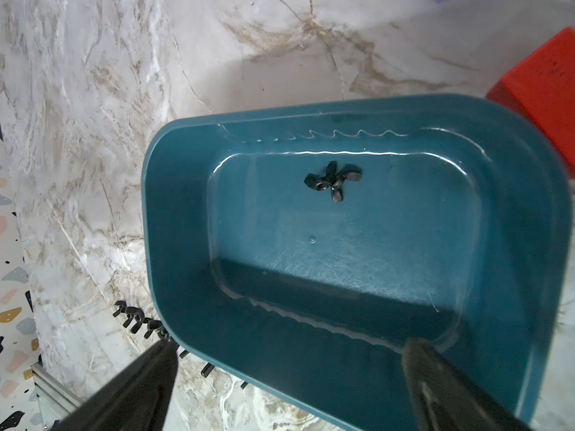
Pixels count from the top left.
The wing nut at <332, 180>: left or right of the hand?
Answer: Right
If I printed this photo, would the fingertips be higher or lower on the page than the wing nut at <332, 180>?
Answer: Lower
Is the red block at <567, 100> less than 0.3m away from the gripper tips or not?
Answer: Yes
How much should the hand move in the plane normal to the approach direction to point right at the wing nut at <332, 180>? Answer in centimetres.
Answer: Right: 3.0cm / up: 2.8cm
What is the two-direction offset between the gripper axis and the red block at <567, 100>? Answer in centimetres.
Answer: Right: 12.1cm / up: 8.2cm
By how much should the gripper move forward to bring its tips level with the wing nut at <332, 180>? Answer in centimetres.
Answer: 11.0cm
